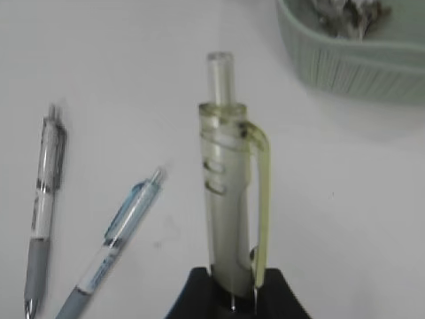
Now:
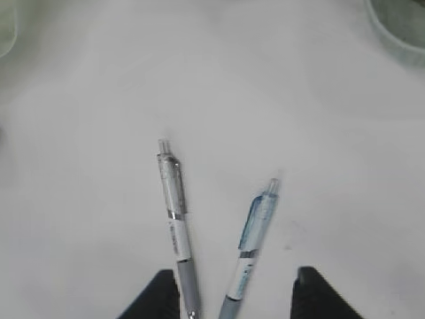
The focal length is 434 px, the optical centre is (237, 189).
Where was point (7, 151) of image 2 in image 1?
out of view
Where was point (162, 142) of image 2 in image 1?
[53, 106]
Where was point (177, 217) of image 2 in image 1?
[46, 189]
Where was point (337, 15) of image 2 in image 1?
[256, 32]
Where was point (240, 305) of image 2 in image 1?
[89, 300]
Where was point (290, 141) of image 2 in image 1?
[187, 136]
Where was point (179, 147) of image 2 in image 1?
[70, 117]
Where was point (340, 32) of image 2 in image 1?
[255, 47]
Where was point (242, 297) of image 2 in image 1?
[93, 291]
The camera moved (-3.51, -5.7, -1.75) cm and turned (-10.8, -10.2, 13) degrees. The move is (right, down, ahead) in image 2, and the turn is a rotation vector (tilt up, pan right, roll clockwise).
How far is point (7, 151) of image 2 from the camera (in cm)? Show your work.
Match in image 1: out of view, so can't triangulate
Estimated depth ≈ 38.8 cm
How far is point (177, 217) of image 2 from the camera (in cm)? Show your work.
Match in image 1: (46, 189)
Lens distortion: small
With the camera's turn undone = (46, 189) rotated by (10.8, 10.2, -13) degrees = (126, 142)
Parallax in y = 142 − 217 = -75 px
Pixels from centre = 142 − 189 = -47 px
Depth = (focal length × move down − pixels from centre × move ahead) / parallax = (434 × (-5.7) − (-47) × (-1.75)) / (-75) = (-2473.8 − 82.25) / (-75) = -2556.05 / (-75) = 34.1 cm
